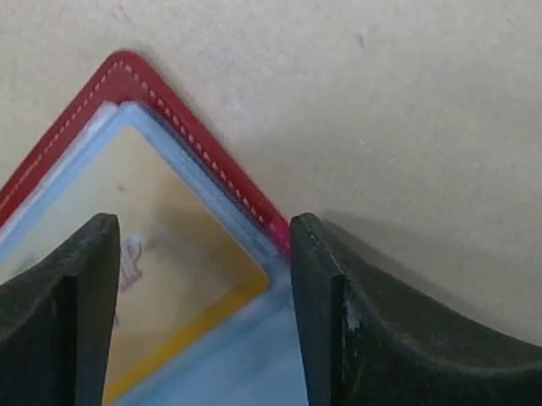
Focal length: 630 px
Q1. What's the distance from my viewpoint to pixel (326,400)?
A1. 11.0 cm

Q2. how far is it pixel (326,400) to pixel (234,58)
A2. 8.1 cm

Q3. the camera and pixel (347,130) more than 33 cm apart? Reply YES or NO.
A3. NO

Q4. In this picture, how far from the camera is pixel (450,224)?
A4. 14.4 cm

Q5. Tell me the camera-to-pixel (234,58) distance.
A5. 14.9 cm

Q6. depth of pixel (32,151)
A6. 17.5 cm

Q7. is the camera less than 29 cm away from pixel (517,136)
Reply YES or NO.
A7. YES

